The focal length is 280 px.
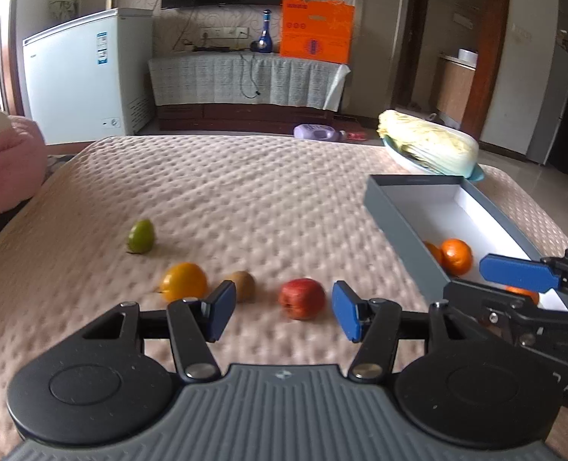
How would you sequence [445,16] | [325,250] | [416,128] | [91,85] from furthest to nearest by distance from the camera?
[445,16]
[91,85]
[416,128]
[325,250]

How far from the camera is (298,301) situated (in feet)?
0.66

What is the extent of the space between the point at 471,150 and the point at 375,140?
163.1 centimetres

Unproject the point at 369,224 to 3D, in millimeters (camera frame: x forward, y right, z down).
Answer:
(320, 100, -6)

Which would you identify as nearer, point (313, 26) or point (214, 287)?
point (214, 287)

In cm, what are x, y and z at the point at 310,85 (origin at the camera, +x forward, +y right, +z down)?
(153.0, 16.1, -86.5)

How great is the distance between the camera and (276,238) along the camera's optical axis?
29.0 centimetres

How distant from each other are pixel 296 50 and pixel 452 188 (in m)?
1.46

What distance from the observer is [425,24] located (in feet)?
7.82

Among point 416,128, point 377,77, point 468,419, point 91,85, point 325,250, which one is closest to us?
point 468,419

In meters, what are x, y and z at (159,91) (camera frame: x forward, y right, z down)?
(1.527, -0.802, -0.883)

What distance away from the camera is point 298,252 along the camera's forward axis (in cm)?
27.8

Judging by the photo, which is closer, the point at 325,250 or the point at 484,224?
the point at 325,250

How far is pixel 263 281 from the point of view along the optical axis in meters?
0.25

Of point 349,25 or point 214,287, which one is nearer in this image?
point 214,287

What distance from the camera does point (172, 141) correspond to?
0.47m

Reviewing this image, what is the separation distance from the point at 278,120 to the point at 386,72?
3.159 ft

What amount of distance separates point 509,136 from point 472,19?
5.586 feet

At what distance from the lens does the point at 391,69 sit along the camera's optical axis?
177.5 cm

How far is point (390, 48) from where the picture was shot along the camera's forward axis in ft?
5.49

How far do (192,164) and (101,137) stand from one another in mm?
1548

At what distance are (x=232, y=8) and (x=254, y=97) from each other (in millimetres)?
780

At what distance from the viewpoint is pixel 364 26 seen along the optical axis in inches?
62.00
